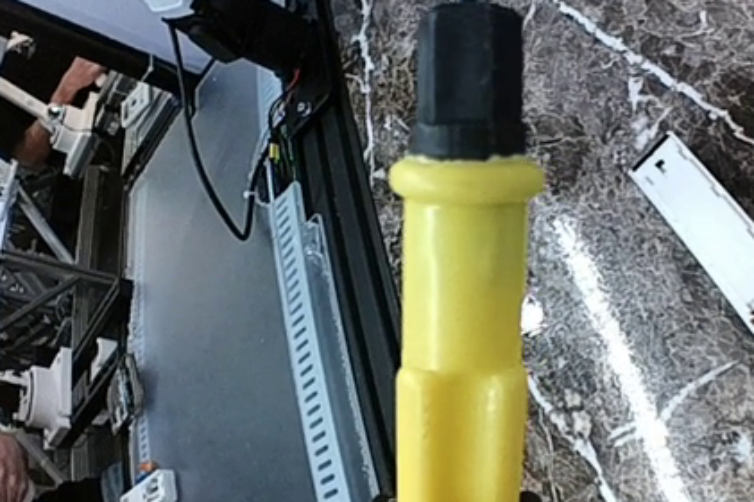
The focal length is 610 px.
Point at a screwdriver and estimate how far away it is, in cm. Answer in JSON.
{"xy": [464, 180], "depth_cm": 6.7}
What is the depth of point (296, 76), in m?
0.574
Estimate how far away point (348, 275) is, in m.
0.454
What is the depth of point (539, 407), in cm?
30.9
